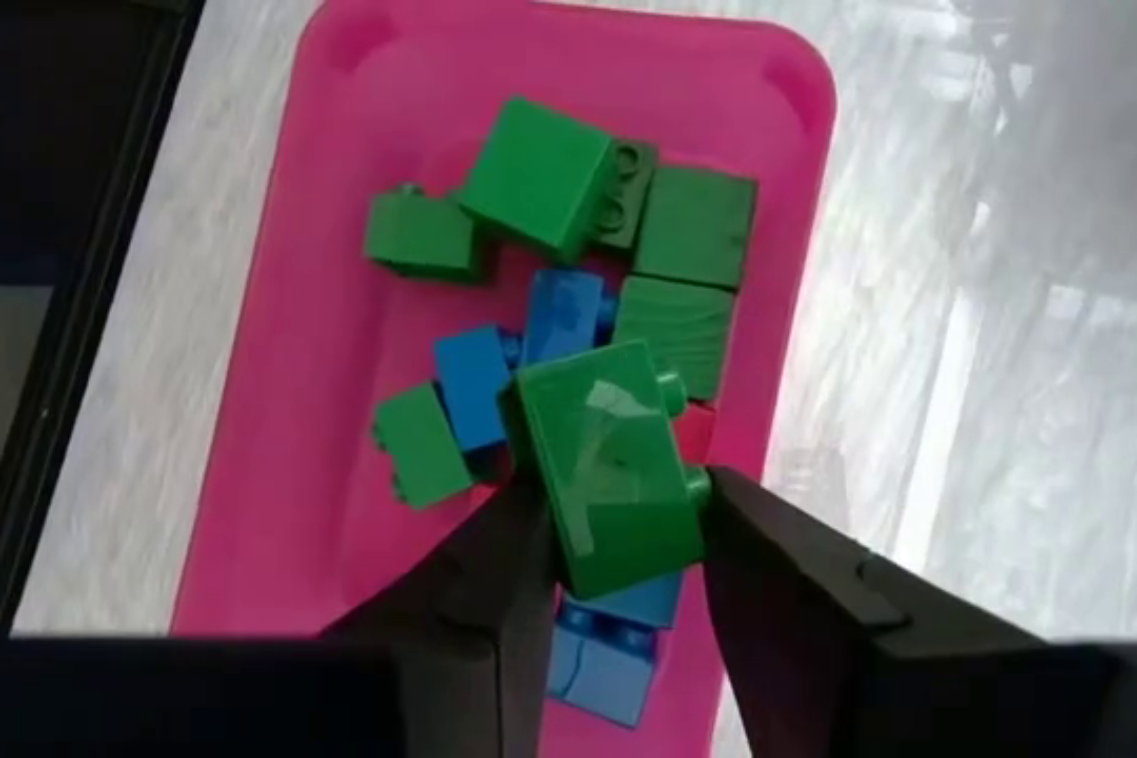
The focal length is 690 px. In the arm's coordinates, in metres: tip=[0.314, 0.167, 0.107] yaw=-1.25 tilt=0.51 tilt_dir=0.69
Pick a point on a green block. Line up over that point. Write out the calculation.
Green block: pixel (613, 464)
Going straight down, the gripper lands at: (625, 496)
Gap right in the image ≈ 0.000 m
Gap up in the image ≈ 0.005 m
Image right, in the arm's axes = (cos(yaw), sin(yaw)) = (cos(-1.25), sin(-1.25)) = (0.315, -0.949)
Image up, in the arm's axes = (-sin(yaw), cos(yaw)) = (0.949, 0.315)
Move = gap right × image right + gap up × image up = 0.000 × (0.315, -0.949) + 0.005 × (0.949, 0.315) = (0.005, 0.002) m
New position = tip + move = (0.314, 0.167) + (0.005, 0.002) = (0.319, 0.169) m
Distance to move = √(0.005² + 0.002²) = 0.005 m
Lined up to begin with (within 0.02 m)? 0.005 < 0.02, so yes
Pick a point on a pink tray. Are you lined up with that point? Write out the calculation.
Pink tray: pixel (310, 422)
Going straight down, the gripper lands at: (625, 496)
Gap right in the image ≈ -0.105 m
Gap up in the image ≈ 0.016 m
Image right, in the arm's axes = (cos(yaw), sin(yaw)) = (cos(-1.25), sin(-1.25)) = (0.315, -0.949)
Image up, in the arm's axes = (-sin(yaw), cos(yaw)) = (0.949, 0.315)
Move = gap right × image right + gap up × image up = -0.105 × (0.315, -0.949) + 0.016 × (0.949, 0.315) = (-0.018, 0.105) m
New position = tip + move = (0.314, 0.167) + (-0.018, 0.105) = (0.296, 0.272) m
Distance to move = √((-0.018)² + 0.105²) = 0.107 m
Lined up (within 0.02 m)? 0.107 ≥ 0.02, so no
